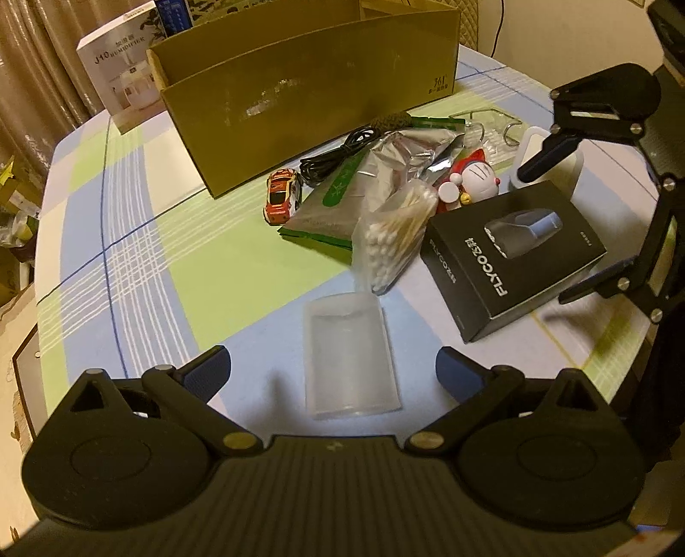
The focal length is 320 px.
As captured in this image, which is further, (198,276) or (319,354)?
(198,276)

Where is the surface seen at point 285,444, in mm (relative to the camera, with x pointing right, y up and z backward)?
(-10, -37, -60)

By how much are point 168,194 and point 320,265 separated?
0.202 m

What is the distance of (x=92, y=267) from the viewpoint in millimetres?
274

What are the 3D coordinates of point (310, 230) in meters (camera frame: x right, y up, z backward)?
(-0.018, 0.031, -0.241)

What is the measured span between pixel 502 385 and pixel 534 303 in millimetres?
130

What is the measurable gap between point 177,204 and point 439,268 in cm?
26.5

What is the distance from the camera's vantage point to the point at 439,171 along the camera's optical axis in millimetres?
256

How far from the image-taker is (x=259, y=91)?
0.235 m

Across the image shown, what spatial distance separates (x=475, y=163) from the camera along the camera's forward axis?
0.747 feet

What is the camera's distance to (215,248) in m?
0.268

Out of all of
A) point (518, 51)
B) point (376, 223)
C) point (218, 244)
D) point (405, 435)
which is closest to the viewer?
point (405, 435)

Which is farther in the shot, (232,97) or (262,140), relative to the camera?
(262,140)

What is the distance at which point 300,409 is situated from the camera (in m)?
0.192

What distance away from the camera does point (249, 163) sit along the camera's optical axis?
29.0 centimetres

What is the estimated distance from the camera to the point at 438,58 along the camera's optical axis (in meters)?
0.302

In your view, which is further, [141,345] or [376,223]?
[141,345]

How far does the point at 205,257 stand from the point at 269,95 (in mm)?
152

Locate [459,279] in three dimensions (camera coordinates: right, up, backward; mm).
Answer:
(78, -5, -189)

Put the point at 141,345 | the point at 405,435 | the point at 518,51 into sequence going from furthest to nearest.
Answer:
the point at 518,51
the point at 141,345
the point at 405,435

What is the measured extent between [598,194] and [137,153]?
1.948 ft

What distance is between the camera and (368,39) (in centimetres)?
24.2

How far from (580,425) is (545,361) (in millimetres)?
168
